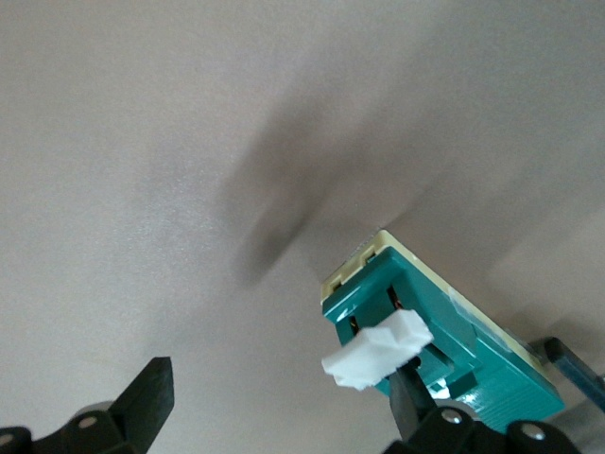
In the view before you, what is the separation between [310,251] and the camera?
0.581 ft

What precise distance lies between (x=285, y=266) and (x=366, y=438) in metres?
0.14

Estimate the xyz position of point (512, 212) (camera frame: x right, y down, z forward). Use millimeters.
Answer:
(93, -7, 162)

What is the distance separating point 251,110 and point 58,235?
4.71 inches

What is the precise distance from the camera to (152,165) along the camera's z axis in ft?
0.54

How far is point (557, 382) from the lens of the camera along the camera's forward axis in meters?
0.20

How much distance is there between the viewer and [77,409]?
0.24 m

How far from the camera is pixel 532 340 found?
19.1 centimetres

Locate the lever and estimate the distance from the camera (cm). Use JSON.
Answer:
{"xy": [378, 352], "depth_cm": 12.6}

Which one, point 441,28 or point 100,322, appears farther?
point 100,322

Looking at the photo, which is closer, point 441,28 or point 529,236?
point 441,28

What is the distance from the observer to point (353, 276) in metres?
0.17

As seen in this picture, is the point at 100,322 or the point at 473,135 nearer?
the point at 473,135

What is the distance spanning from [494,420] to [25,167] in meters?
0.25

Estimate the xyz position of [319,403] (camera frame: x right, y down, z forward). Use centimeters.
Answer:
(0.9, 10.7, 22.3)

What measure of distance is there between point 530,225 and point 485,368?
0.07m

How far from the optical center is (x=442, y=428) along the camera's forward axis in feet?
0.32

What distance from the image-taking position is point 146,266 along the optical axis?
0.19 m
